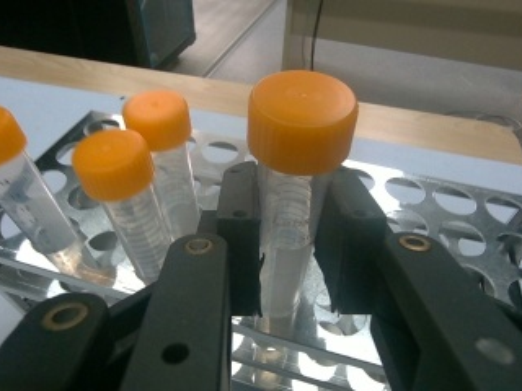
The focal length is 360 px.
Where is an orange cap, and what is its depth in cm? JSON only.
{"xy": [302, 103], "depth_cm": 5.9}
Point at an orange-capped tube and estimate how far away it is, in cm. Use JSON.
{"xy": [110, 158], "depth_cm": 9.6}
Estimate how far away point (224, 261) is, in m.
0.07
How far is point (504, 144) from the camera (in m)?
0.36
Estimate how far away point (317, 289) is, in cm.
12.1
